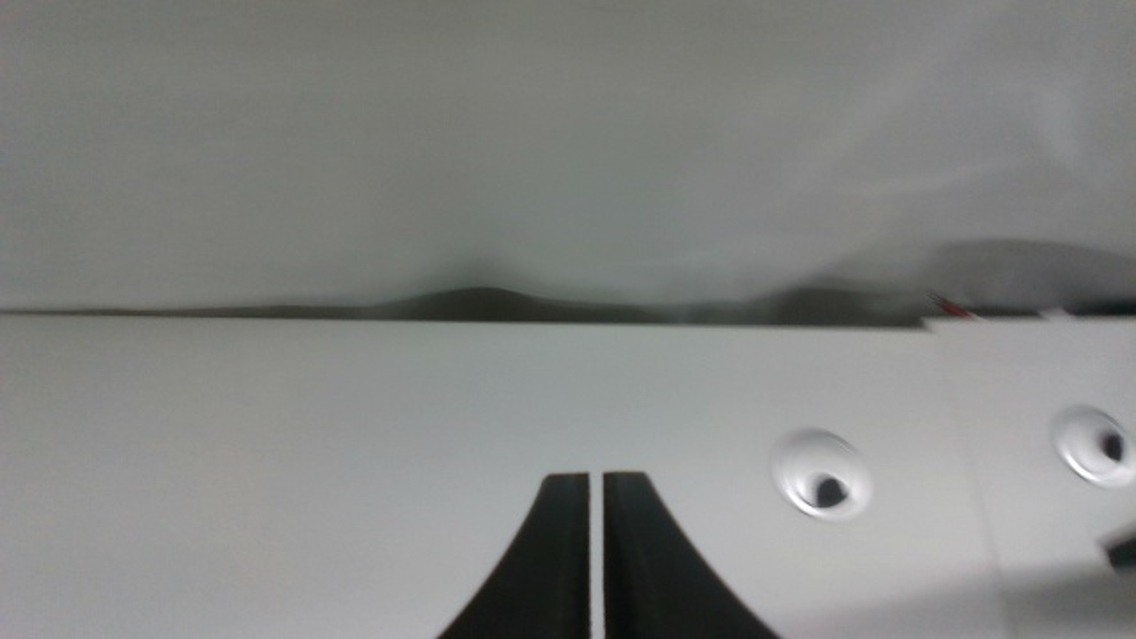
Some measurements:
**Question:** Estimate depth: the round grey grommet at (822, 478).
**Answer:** Roughly 50 cm

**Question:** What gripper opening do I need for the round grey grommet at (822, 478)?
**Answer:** Roughly 6 cm

